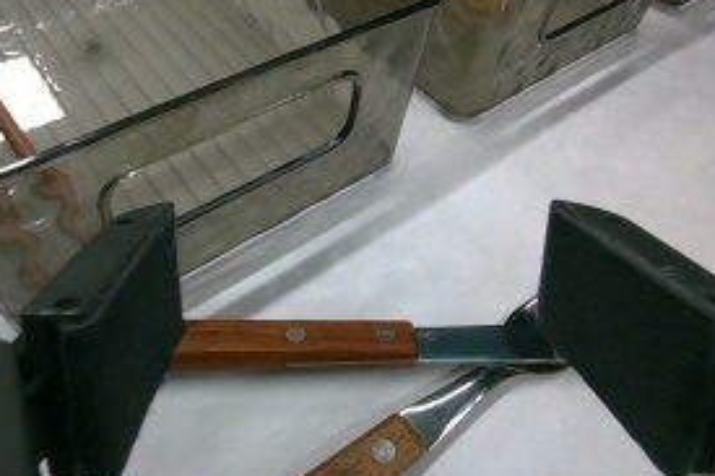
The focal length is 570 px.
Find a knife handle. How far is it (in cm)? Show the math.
Location: (253, 347)
Edge pixels: (296, 321), (296, 365)
Size in pixels = 365 - 321 = 44 px
True size ≈ 1.3 cm
Distance = focal length · true size / size in pixels = 570 · 1.3 / 44 = 16.8 cm
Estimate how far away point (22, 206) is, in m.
0.12
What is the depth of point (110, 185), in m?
0.14
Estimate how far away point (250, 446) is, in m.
0.16
